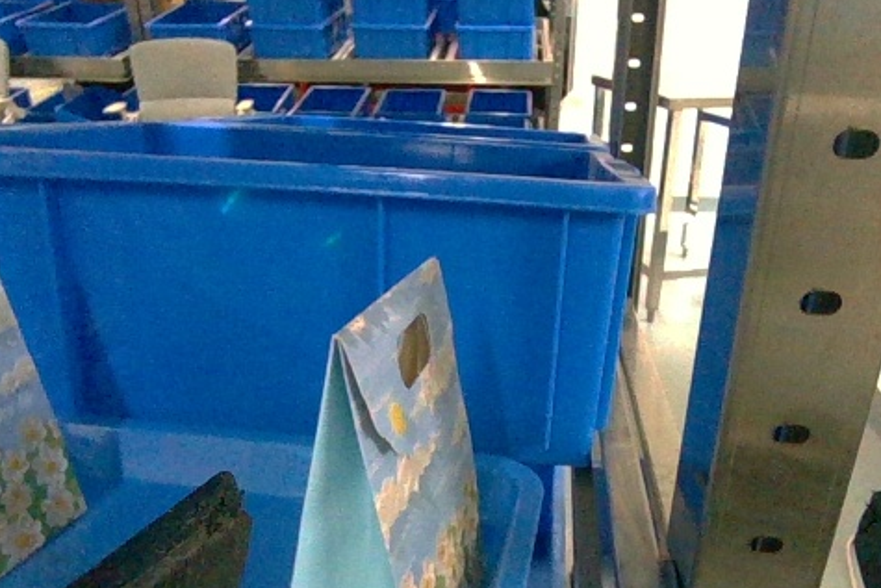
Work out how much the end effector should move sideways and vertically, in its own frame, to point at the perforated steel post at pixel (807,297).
right by 0.088 meters, then down by 0.036 meters
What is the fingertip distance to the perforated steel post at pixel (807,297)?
~0.162 meters
